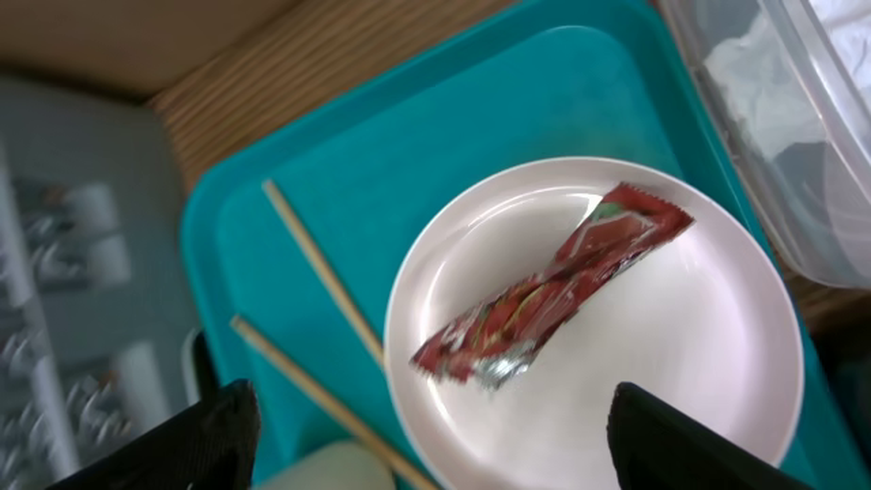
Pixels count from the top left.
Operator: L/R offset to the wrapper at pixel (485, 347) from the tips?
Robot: 1.0 inches right, more or less.
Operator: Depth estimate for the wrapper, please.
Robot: I'd say 8.1 inches.
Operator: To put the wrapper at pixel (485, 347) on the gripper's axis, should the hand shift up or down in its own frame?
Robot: You'd move down.
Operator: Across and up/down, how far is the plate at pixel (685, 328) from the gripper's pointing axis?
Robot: It's 4.7 inches right and 2.0 inches down.
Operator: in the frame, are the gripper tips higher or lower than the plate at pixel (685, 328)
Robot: The gripper tips are lower in the frame.
